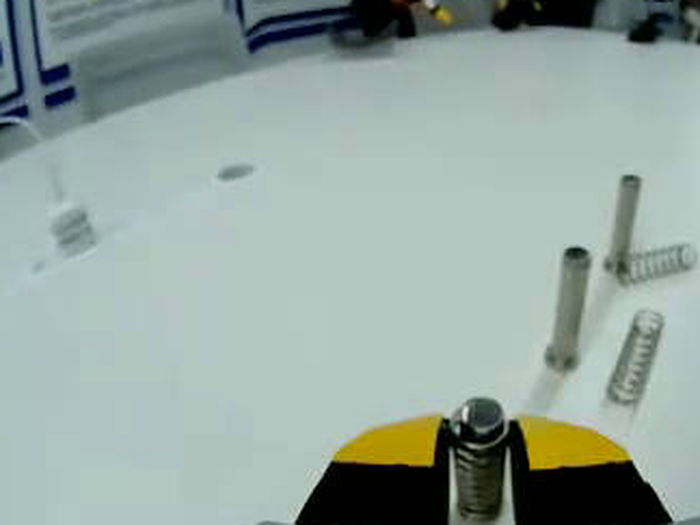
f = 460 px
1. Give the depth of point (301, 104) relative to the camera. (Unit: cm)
63.7 cm
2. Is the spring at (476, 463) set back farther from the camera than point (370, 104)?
no
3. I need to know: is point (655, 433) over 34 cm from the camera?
no
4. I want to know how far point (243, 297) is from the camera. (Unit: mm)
265 mm
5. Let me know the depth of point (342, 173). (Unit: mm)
399 mm
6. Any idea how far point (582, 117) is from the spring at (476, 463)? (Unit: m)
0.480 m
